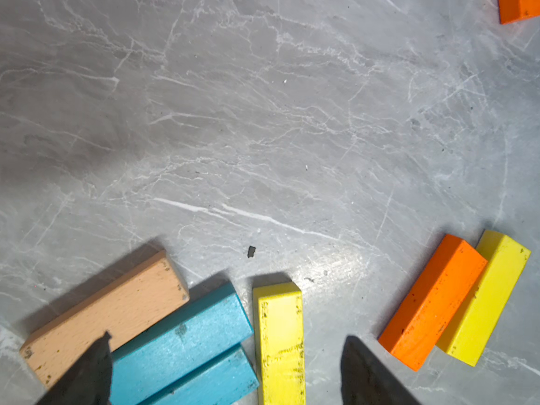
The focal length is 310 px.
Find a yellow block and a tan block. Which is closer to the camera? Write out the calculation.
Yellow block: pixel (279, 358), depth ≈ 19.8 cm
Tan block: pixel (107, 313), depth ≈ 17.2 cm
Depths: 17.2 < 19.8
Closer to the camera: tan block
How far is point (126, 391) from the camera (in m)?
0.18
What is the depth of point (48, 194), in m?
0.17
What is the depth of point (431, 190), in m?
0.22
